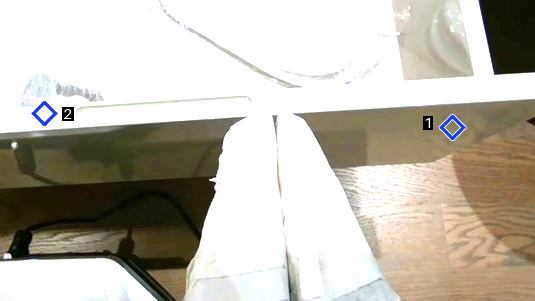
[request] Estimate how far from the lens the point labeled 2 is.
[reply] It's about 27.5 cm away.
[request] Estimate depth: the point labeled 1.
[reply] The camera is 33.4 cm from the point labeled 1.
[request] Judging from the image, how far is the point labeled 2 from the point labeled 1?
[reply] Somewhere around 30.8 cm.
